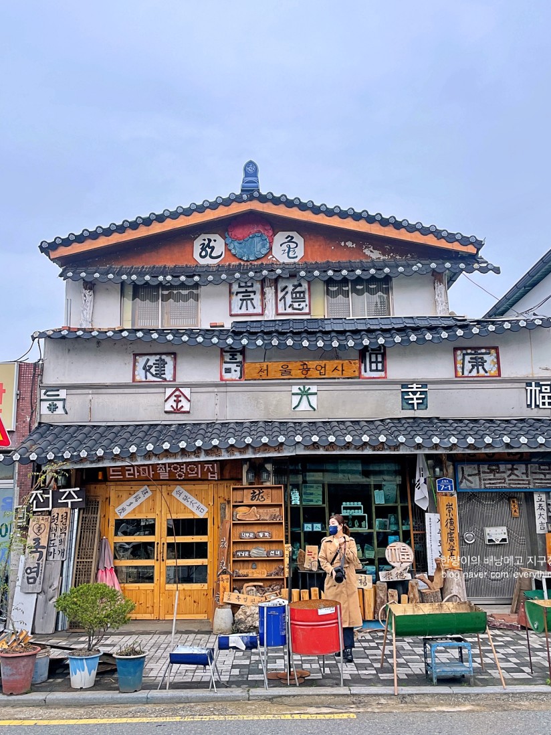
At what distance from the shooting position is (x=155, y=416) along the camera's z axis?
13.1 meters

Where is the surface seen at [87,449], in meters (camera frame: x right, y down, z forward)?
(-3.47, 1.51, 11.65)

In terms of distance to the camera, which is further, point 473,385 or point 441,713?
point 473,385

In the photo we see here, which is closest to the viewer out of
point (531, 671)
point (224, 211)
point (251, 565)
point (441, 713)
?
point (441, 713)

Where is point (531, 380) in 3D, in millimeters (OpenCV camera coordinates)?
(5265, 269, 13128)

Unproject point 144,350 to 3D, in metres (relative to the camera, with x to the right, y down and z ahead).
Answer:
(-2.78, -0.36, 13.47)

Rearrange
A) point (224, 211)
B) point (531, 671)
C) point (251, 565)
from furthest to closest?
1. point (224, 211)
2. point (251, 565)
3. point (531, 671)

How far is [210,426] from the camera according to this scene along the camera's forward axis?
41.3 ft

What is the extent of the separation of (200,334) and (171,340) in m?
0.59

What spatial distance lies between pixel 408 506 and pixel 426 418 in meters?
1.82

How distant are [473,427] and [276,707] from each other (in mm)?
6881

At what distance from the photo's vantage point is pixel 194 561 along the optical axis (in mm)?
12600

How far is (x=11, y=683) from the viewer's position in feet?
26.5

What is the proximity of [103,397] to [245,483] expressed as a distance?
3484 mm

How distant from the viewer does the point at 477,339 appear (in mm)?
13451

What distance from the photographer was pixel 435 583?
12.0 meters

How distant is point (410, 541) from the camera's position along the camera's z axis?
12802 millimetres

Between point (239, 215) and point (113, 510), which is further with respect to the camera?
point (239, 215)

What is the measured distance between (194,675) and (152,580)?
388cm

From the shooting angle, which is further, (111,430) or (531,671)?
(111,430)

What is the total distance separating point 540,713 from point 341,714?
2288 millimetres

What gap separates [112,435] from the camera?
1232cm

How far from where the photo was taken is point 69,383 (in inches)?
524
